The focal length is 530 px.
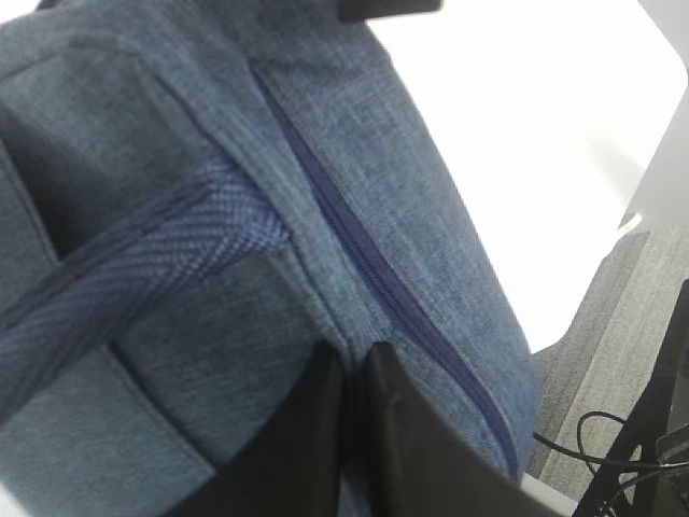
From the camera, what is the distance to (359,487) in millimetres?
106

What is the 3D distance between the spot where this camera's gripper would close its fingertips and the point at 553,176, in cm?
43.8

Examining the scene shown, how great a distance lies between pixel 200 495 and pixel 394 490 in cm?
2.4

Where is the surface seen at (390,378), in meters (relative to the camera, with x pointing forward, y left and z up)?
(0.100, -0.009, -0.026)

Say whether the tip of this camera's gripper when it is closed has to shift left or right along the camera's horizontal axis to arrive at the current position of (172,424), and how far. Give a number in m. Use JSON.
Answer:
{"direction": "left", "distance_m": 0.041}

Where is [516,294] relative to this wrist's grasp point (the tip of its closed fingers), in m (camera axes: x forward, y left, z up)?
(0.337, -0.146, -0.014)

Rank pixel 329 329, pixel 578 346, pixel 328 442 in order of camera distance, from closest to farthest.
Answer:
pixel 328 442 → pixel 329 329 → pixel 578 346

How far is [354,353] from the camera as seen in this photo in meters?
0.11

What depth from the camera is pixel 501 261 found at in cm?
45.6

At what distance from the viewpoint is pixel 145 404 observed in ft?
0.39

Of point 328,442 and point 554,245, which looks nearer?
point 328,442

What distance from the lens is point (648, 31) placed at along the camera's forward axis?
0.62 meters

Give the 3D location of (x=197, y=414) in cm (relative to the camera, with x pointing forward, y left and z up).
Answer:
(11.8, 3.3, -3.8)

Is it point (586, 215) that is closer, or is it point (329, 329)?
point (329, 329)

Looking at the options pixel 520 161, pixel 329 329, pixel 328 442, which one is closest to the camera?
pixel 328 442

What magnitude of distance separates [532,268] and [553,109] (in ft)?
0.53

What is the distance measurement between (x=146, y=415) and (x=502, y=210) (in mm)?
397

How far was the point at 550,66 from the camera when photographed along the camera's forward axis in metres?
0.53

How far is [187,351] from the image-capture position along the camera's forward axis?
4.58 inches

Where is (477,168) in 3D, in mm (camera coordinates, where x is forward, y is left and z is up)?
(459, -115, 63)

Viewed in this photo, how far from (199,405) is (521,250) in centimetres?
39.9

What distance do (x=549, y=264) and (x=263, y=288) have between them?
1.384 feet

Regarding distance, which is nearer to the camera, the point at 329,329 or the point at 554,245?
the point at 329,329

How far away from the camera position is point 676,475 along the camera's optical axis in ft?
1.73

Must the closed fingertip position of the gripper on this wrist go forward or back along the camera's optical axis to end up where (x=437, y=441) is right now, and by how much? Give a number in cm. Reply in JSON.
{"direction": "back", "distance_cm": 4.1}

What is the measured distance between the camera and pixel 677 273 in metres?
1.84

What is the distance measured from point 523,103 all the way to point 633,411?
332 millimetres
